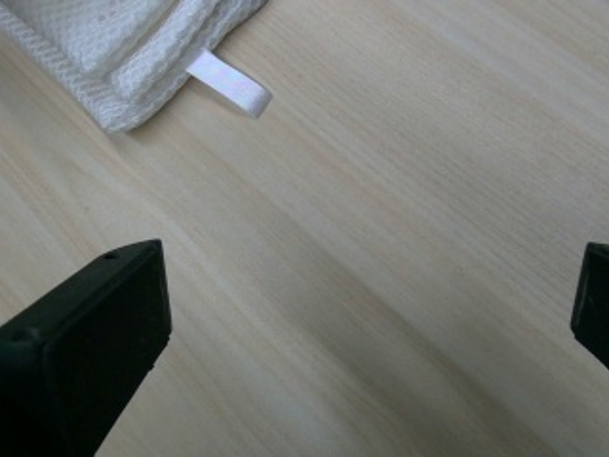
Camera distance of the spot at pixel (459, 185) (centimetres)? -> 13
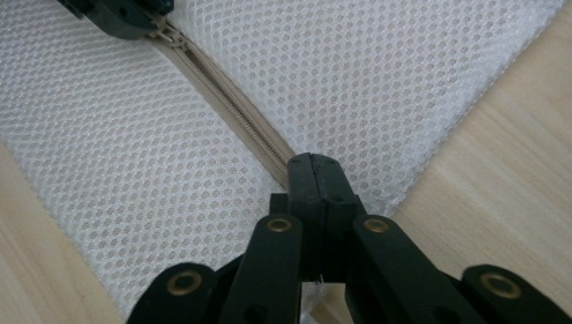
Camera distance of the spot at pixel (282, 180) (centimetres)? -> 10
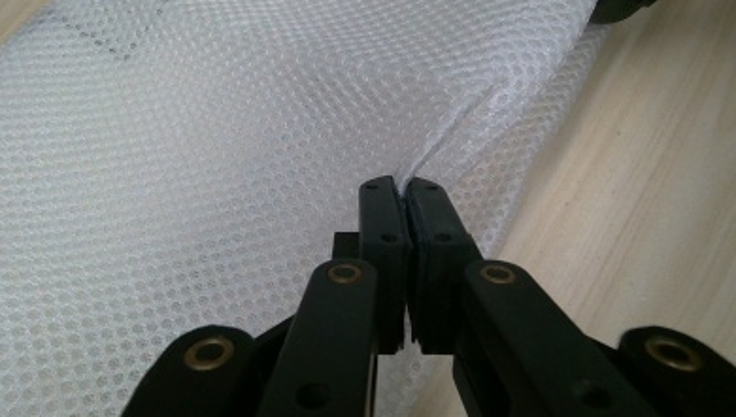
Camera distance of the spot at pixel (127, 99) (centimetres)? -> 16
